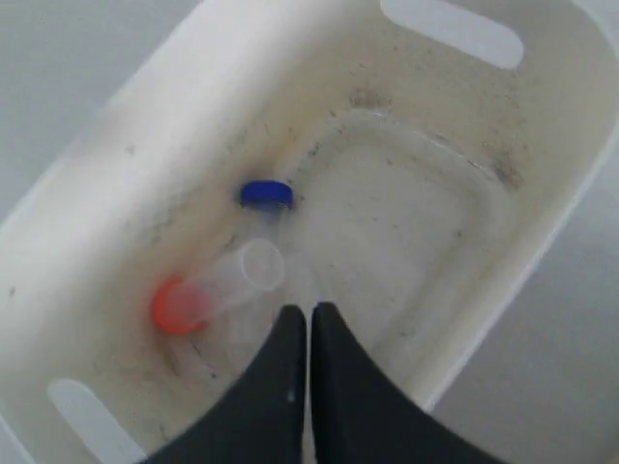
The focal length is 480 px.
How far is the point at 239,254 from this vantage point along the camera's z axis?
30.9cm

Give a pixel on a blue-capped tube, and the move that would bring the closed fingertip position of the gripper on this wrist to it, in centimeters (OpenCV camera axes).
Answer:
(266, 193), offset (-2.6, -4.4, 18.2)

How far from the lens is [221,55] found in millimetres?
232

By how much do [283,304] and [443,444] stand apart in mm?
242

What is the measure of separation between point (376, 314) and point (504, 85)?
0.477ft

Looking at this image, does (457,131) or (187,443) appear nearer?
(187,443)

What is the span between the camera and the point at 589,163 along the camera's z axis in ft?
0.53

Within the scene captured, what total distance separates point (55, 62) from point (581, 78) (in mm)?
418

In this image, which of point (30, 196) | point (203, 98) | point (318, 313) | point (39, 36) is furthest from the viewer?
point (39, 36)

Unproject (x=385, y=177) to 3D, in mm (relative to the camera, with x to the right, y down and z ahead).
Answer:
(51, -23, 316)

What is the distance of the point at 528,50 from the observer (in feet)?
0.66

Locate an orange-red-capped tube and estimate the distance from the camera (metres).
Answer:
[208,291], 0.310 metres

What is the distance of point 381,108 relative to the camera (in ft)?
1.07

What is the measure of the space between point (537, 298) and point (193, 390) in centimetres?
20.9

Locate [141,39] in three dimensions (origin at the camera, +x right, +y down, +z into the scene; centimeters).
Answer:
(-14.3, -14.9, 41.3)

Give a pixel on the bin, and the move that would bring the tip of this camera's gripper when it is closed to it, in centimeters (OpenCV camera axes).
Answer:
[146, 164], offset (-8.0, -5.6, 11.8)

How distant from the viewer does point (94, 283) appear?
0.25 meters

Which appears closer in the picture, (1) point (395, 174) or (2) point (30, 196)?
(2) point (30, 196)

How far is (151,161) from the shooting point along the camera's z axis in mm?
240

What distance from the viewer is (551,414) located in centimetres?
25.3
